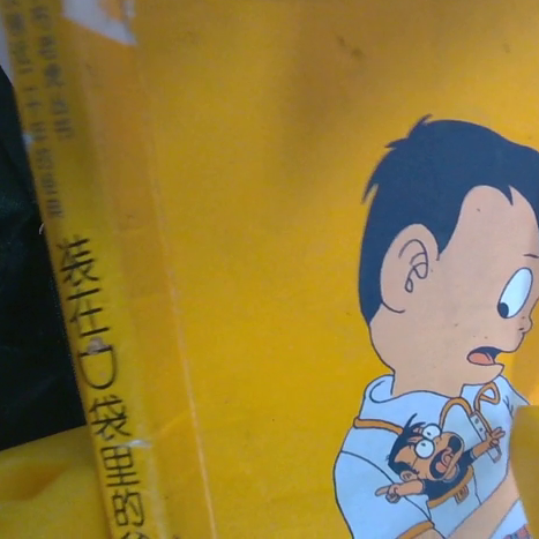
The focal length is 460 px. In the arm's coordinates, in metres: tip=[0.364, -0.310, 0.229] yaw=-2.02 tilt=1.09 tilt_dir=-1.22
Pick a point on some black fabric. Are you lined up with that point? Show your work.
Black fabric: pixel (20, 382)
Where the gripper would land if lowered vertically: (343, 427)
Error right in the image ≈ -0.012 m
Error up in the image ≈ 0.006 m
Image right, in the arm's axes = (cos(yaw), sin(yaw)) = (cos(-2.02), sin(-2.02)) = (-0.434, -0.901)
Image up, in the arm's axes = (-sin(yaw), cos(yaw)) = (0.901, -0.434)
Move = error right · image right + error up · image up = -0.012 · (-0.434, -0.901) + 0.006 · (0.901, -0.434) = (0.011, 0.008) m
New position = tip + move = (0.364, -0.310) + (0.011, 0.008) = (0.375, -0.302) m
Distance to move = √(0.011² + 0.008²) = 0.014 m
Lined up (within 0.02 m)? 0.014 < 0.02, so yes
